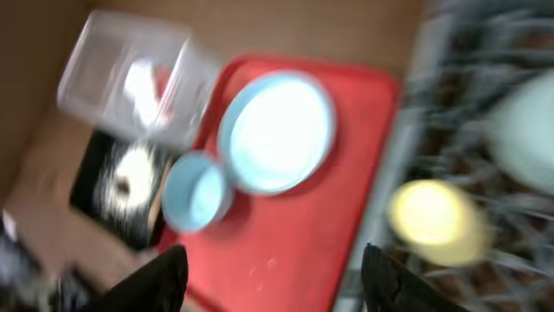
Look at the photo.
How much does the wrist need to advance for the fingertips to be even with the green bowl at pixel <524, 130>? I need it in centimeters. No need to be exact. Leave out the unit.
15

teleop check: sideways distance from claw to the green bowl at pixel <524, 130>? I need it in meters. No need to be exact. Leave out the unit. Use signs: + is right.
0.21

